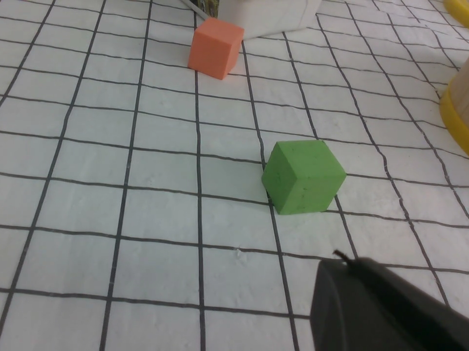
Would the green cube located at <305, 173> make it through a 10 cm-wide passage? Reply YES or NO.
YES

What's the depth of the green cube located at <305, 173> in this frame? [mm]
about 271 mm

